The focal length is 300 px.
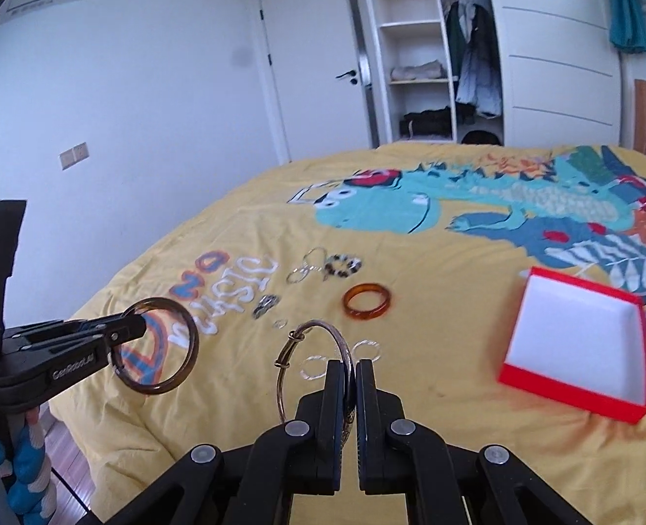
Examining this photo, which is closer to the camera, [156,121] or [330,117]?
[156,121]

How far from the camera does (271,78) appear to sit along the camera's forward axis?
223.6 cm

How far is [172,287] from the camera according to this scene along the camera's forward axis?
619 mm

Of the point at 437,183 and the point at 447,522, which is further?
the point at 437,183

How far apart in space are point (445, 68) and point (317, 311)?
172.2cm

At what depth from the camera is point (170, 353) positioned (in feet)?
1.412

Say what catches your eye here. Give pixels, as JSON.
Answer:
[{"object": "thin silver wire bangle", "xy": [290, 346]}]

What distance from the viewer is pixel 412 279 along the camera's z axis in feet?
1.578

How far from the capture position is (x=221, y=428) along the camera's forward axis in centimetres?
30.5

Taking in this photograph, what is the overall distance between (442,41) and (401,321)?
6.784 feet

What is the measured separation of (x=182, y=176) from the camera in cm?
179.5

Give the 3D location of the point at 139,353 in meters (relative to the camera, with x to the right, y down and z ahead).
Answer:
(-0.326, 0.148, 0.443)

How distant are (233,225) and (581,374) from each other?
86.9 centimetres

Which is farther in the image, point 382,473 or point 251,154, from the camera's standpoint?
point 251,154

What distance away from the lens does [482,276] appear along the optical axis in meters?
0.445

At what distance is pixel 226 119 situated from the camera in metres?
2.055

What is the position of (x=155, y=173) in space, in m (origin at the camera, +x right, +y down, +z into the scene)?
(-1.038, -0.568, 1.612)

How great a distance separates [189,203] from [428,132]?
158.4cm
